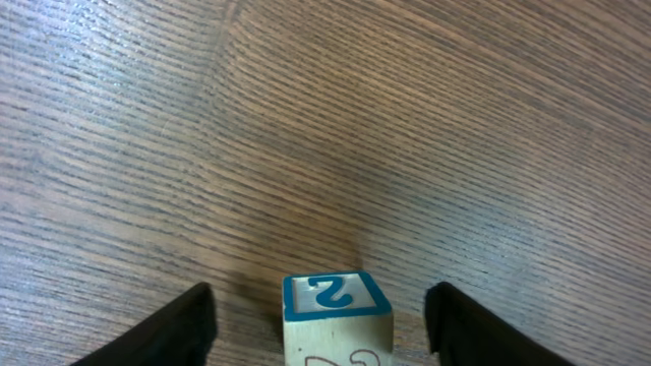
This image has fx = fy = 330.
the white digit cube distance from viewpoint (cm): 9
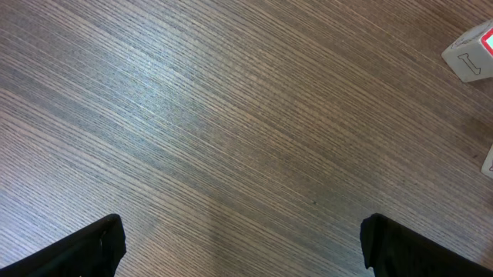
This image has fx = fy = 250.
the white cube near <467, 55> distance from viewpoint (cm): 18
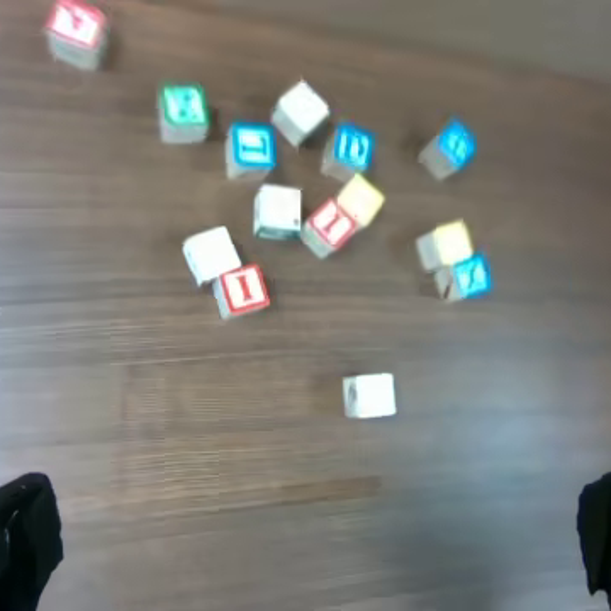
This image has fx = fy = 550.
the blue cube near <250, 138> distance from viewpoint (cm): 41
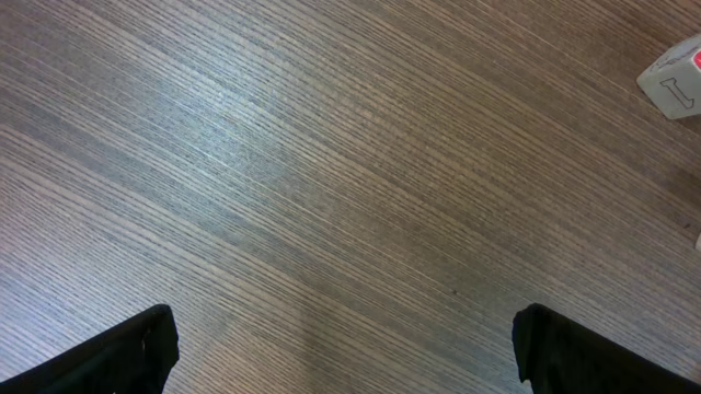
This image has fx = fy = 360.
the white cube distance from viewpoint (cm): 18
